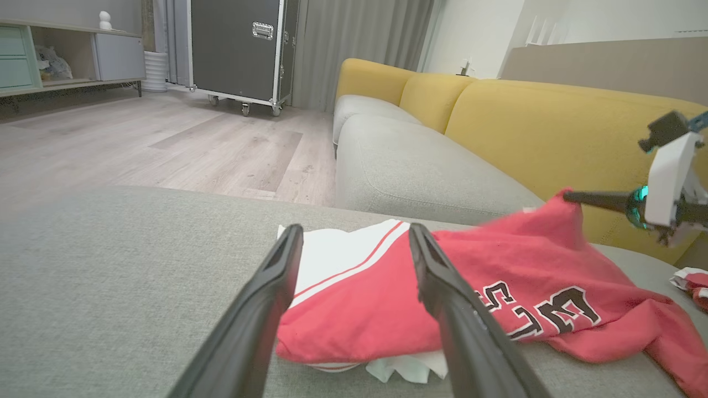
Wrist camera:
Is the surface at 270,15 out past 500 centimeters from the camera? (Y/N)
N
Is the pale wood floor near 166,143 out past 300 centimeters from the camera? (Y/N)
N
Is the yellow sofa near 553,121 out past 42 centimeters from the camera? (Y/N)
Y
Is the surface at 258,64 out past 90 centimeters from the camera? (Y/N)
Y
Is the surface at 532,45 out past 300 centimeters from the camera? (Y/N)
N
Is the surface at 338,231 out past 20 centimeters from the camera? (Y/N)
Y
